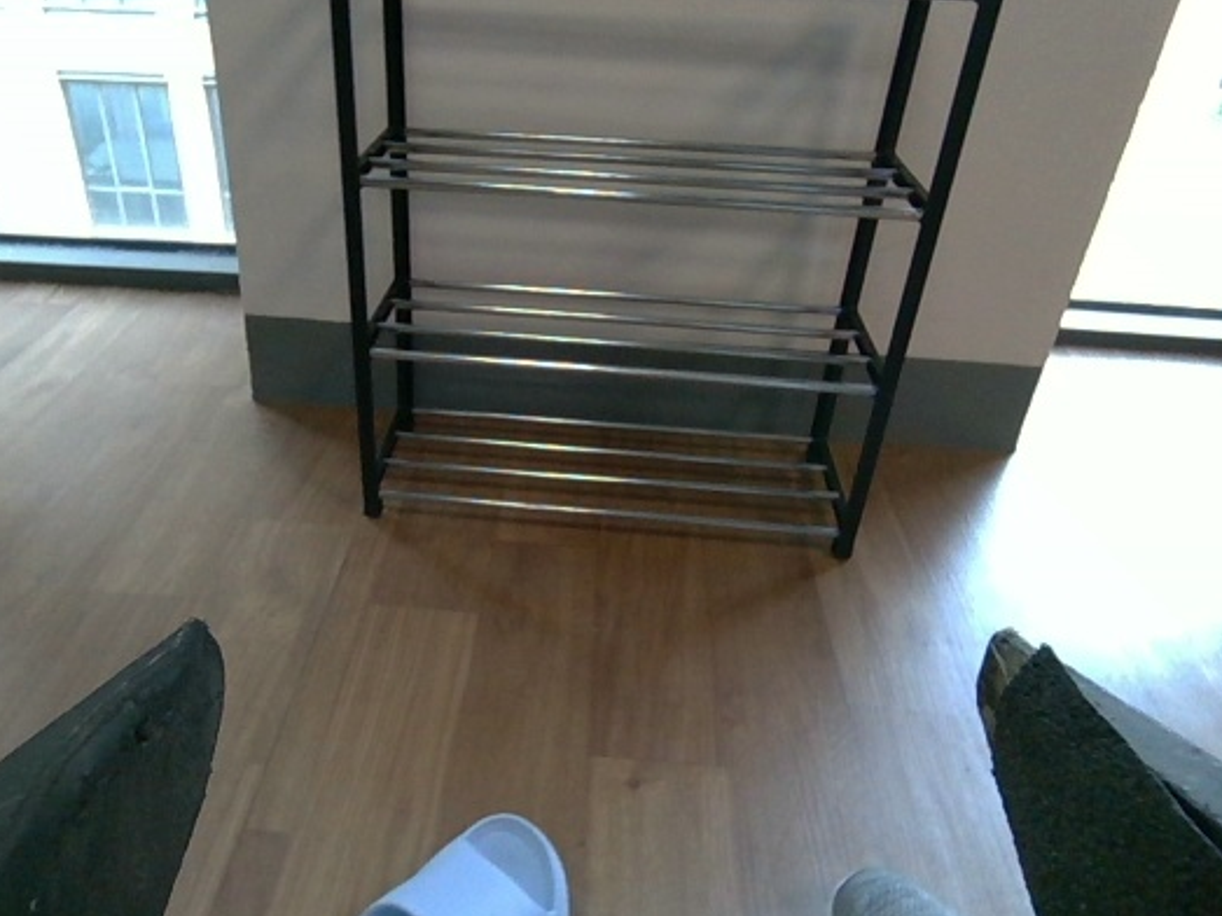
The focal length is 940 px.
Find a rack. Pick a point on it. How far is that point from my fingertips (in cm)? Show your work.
Where the fingertips would meet: pixel (588, 652), depth ≈ 10.2 cm
Rack: pixel (543, 461), depth ≈ 106.8 cm
Ahead = object depth - fingertip depth = 106.8 - 10.2 = 96.6 cm
Right of the fingertips ≈ 3.2 cm
Down from the fingertips ≈ -1.5 cm
Distance = √(ahead² + right² + down²) = √(96.6² + 3.2² + (-1.5)²) = 96.7 cm
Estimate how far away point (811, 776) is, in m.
0.711
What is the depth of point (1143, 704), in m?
0.770
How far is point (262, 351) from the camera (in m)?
1.158
